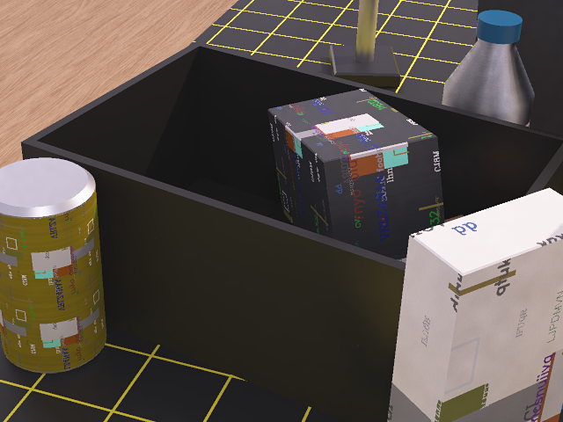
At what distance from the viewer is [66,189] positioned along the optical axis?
58.8 centimetres

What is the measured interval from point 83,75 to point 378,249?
100.95 inches

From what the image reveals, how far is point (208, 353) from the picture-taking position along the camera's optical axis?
641mm

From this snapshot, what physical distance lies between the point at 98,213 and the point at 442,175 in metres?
0.248

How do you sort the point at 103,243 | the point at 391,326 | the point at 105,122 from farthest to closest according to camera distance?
1. the point at 105,122
2. the point at 103,243
3. the point at 391,326

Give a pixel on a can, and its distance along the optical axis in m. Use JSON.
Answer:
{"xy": [50, 266], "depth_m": 0.588}

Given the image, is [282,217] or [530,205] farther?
[282,217]

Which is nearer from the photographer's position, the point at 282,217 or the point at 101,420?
the point at 101,420

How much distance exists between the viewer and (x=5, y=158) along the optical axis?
2.596 meters

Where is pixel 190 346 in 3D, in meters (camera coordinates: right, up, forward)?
(-0.058, -0.087, 0.646)

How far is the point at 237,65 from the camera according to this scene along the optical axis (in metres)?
0.771

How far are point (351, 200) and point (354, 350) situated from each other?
86 mm

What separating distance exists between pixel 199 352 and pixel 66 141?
6.48 inches

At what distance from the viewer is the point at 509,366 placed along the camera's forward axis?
0.493 m

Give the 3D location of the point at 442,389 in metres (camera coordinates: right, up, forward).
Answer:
(0.075, -0.084, 0.474)

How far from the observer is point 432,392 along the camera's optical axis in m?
0.481

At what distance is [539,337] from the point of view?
495 millimetres

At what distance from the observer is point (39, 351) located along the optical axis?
61.9cm
